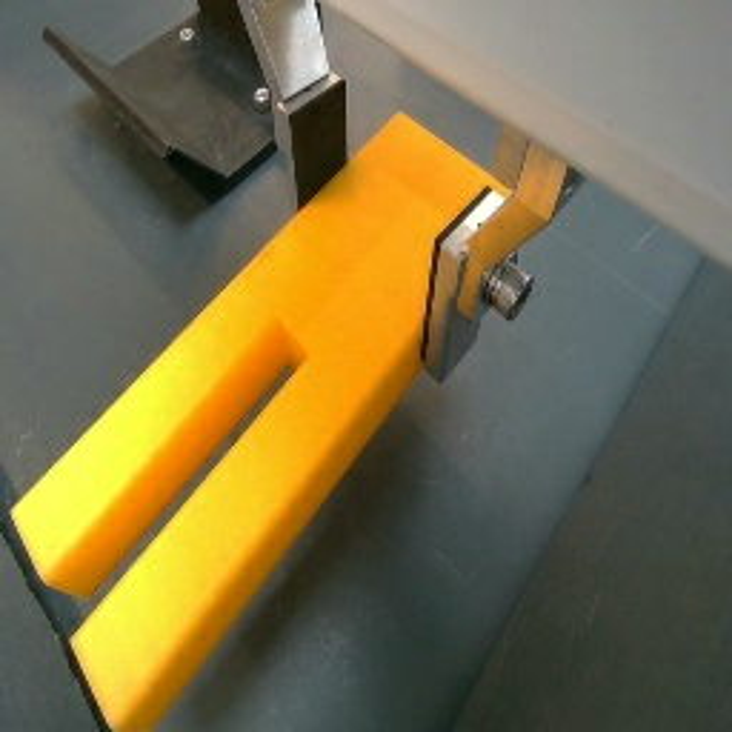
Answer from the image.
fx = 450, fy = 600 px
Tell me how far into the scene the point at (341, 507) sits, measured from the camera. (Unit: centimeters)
Around 17.4 cm.
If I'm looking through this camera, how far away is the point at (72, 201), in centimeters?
Around 24.5 cm.
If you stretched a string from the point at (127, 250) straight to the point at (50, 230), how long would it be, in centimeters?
Around 4.6 cm.
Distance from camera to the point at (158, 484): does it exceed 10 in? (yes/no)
No.
